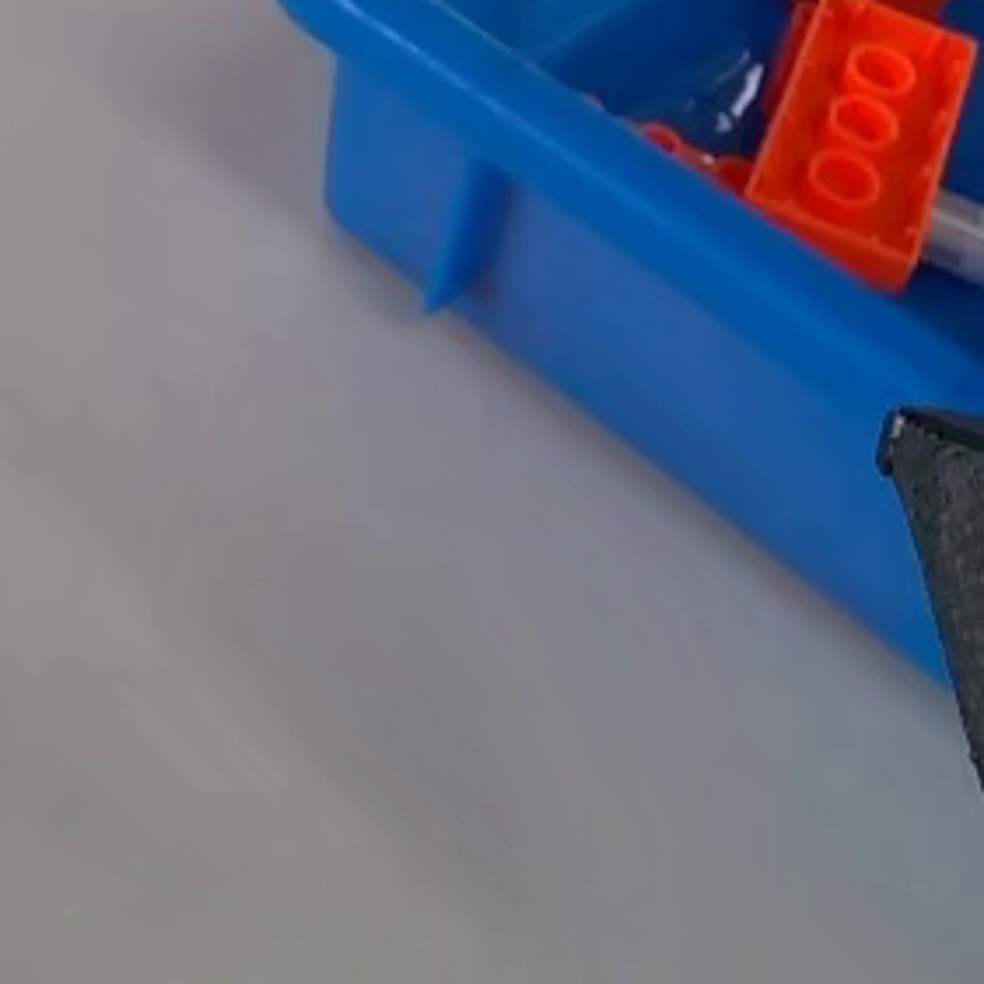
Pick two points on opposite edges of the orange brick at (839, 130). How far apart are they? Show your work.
Physical span: about 3.0 cm
Edges: (778, 108), (939, 167)
Span in pixels = sqrt((939 - 778)^2 + (167 - 108)^2) = 171 px
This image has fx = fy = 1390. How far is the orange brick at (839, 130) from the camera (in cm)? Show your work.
Depth = focal length * physical span / span in pixels = 1390 * 3.0 / 171 = 24.4 cm
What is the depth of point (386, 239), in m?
0.241
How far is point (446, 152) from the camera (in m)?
0.210
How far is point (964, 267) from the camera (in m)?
0.253
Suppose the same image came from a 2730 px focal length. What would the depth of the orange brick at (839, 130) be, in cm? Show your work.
Depth = focal length * physical span / span in pixels = 2730 * 3.0 / 171 = 47.9 cm
